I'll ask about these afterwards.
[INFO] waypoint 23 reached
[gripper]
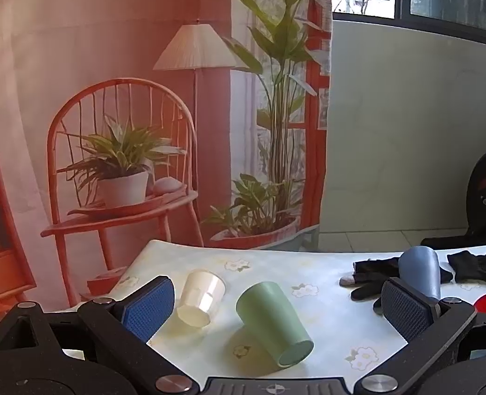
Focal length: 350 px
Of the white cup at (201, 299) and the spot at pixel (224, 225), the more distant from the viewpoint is the spot at pixel (224, 225).
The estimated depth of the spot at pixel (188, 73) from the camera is 86.2cm.
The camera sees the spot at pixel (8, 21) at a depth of 57.1cm.
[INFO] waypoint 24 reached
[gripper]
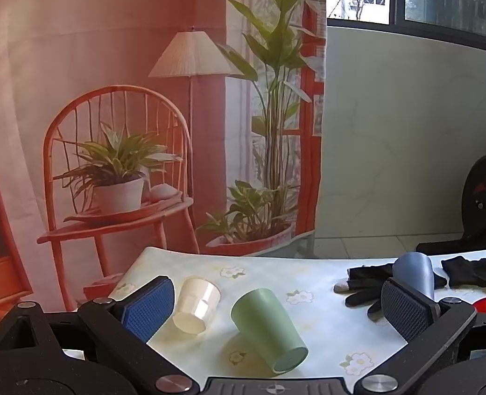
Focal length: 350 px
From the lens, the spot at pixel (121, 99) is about 79.7cm away.
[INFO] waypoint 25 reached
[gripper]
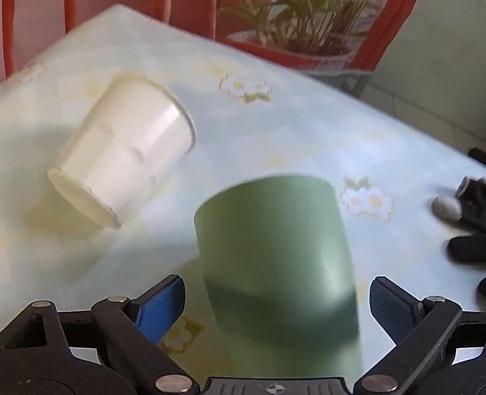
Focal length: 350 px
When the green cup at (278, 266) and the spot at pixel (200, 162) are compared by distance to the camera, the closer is the green cup at (278, 266).
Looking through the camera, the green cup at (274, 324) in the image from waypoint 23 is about 40.4cm away.
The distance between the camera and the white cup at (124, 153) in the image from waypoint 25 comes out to 15.9cm.
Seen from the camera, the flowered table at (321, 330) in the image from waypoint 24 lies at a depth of 47.2cm.
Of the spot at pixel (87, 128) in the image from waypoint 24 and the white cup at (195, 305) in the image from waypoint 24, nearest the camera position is the white cup at (195, 305) in the image from waypoint 24.
